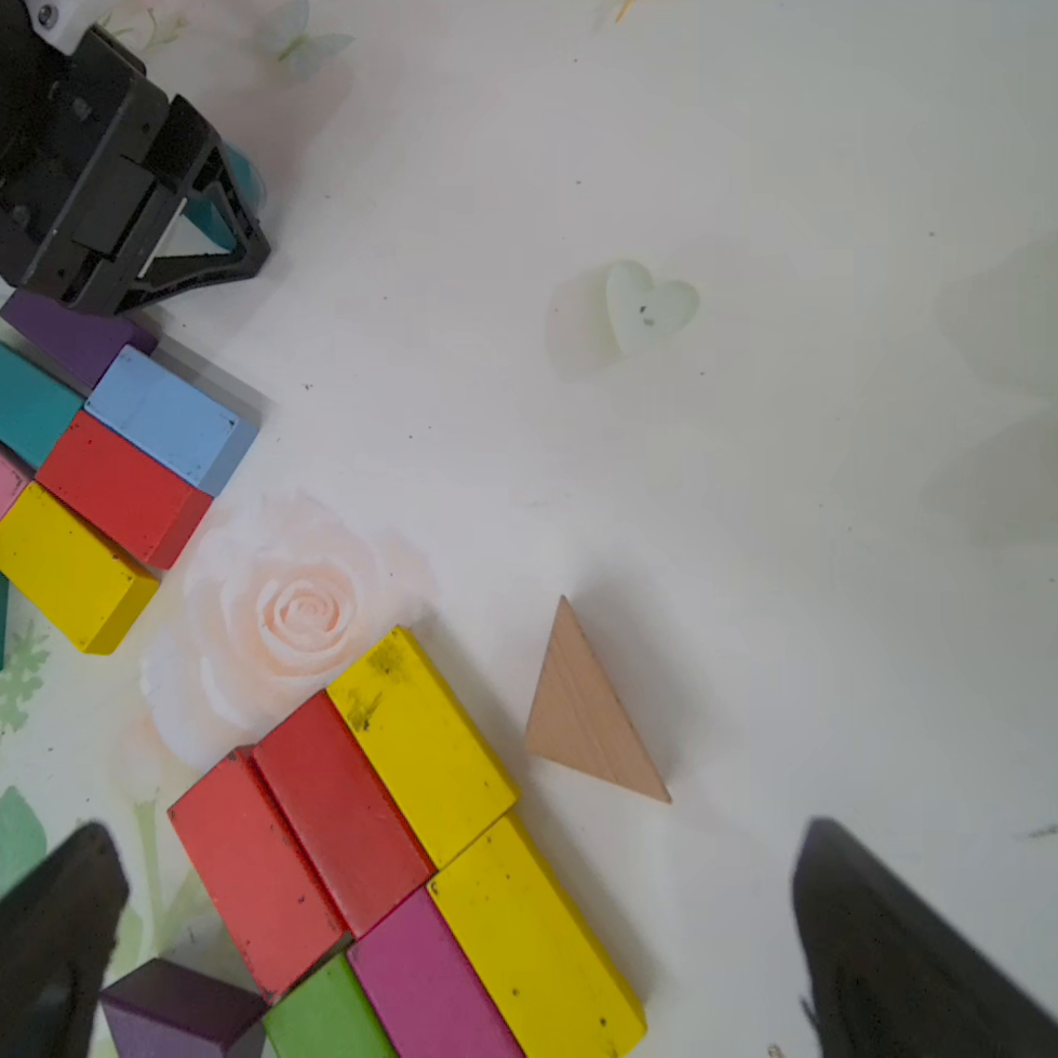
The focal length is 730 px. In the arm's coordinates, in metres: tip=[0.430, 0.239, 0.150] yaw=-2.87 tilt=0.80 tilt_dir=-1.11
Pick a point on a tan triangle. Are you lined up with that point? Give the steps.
Tan triangle: pixel (577, 731)
Where the gripper would land if it went straight down: (545, 765)
Offset right in the image ≈ 0.011 m
Offset up in the image ≈ 0.010 m
Image right, in the arm's axes = (cos(yaw), sin(yaw)) = (cos(-2.87), sin(-2.87)) = (-0.963, -0.268)
Image up, in the arm's axes = (-sin(yaw), cos(yaw)) = (0.268, -0.963)
Move = offset right * image right + offset up * image up = 0.011 * (-0.963, -0.268) + 0.010 * (0.268, -0.963) = (-0.008, -0.013) m
New position = tip + move = (0.430, 0.239) + (-0.008, -0.013) = (0.422, 0.226) m
Length of the move = sqrt((-0.008)^2 + (-0.013)^2) = 0.015 m
Lined up (within 0.02 m)? 0.015 < 0.02, so yes
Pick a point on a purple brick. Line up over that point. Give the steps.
Purple brick: pixel (80, 339)
Where the gripper would land if it went straight down: (545, 765)
Offset right in the image ≈ -0.172 m
Offset up in the image ≈ 0.139 m
Image right, in the arm's axes = (cos(yaw), sin(yaw)) = (cos(-2.87), sin(-2.87)) = (-0.963, -0.268)
Image up, in the arm's axes = (-sin(yaw), cos(yaw)) = (0.268, -0.963)
Move = offset right * image right + offset up * image up = -0.172 * (-0.963, -0.268) + 0.139 * (0.268, -0.963) = (0.203, -0.088) m
New position = tip + move = (0.430, 0.239) + (0.203, -0.088) = (0.633, 0.151) m
Length of the move = sqrt(0.203^2 + (-0.088)^2) = 0.221 m
Already lined up (within 0.02 m)? 0.221 >= 0.02, so no
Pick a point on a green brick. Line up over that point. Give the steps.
Green brick: pixel (333, 992)
Where the gripper would land if it went straight down: (545, 765)
Offset right in the image ≈ -0.060 m
Offset up in the image ≈ -0.055 m
Image right, in the arm's axes = (cos(yaw), sin(yaw)) = (cos(-2.87), sin(-2.87)) = (-0.963, -0.268)
Image up, in the arm's axes = (-sin(yaw), cos(yaw)) = (0.268, -0.963)
Move = offset right * image right + offset up * image up = -0.060 * (-0.963, -0.268) + (-0.055) * (0.268, -0.963) = (0.043, 0.069) m
New position = tip + move = (0.430, 0.239) + (0.043, 0.069) = (0.473, 0.308) m
Length of the move = sqrt(0.043^2 + 0.069^2) = 0.081 m
Already lined up (within 0.02 m)? 0.081 >= 0.02, so no
